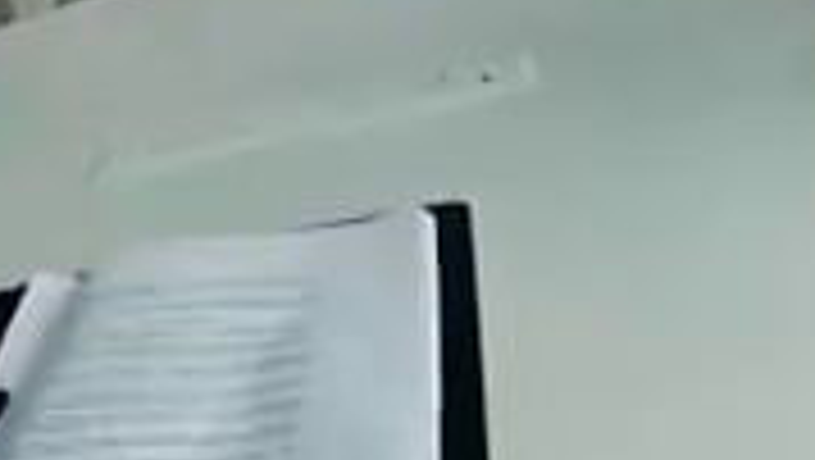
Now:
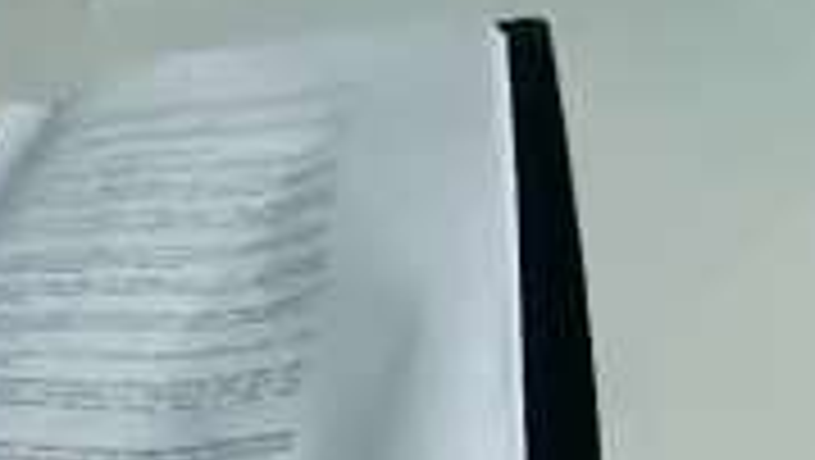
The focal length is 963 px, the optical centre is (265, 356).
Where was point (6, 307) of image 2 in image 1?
[68, 433]
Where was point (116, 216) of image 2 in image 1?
[144, 364]
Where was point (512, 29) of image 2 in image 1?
[439, 212]
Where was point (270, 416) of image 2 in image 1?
out of view
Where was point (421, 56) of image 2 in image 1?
[372, 245]
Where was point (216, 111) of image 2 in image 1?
[214, 281]
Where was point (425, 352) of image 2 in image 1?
[373, 458]
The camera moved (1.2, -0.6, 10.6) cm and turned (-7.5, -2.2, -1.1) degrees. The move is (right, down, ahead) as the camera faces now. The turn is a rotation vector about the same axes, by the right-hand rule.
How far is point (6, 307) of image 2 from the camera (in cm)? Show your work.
Same point in image 1: (68, 433)
Lens distortion: small
With the camera's turn undone = (68, 433) rotated by (7.5, 2.2, 1.1) degrees = (106, 303)
Parallax in x = 106 − 6 = 100 px
Pixels from centre = 106 − 265 = -159 px
Depth = (focal length × move right − pixels from centre × move ahead) / parallax = (963 × 1.2 − (-159) × 10.6) / 100 = (1155.6 − (-1685.4)) / 100 = 2841 / 100 = 28.4 cm
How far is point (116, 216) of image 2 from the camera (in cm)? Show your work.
Same point in image 1: (144, 364)
Lens distortion: small
With the camera's turn undone = (144, 364) rotated by (7.5, 2.2, 1.1) degrees = (182, 236)
Parallax in x = 182 − 116 = 66 px
Pixels from centre = 182 − 265 = -83 px
Depth = (focal length × move right − pixels from centre × move ahead) / parallax = (963 × 1.2 − (-83) × 10.6) / 66 = (1155.6 − (-879.8)) / 66 = 2035.4 / 66 = 30.8 cm
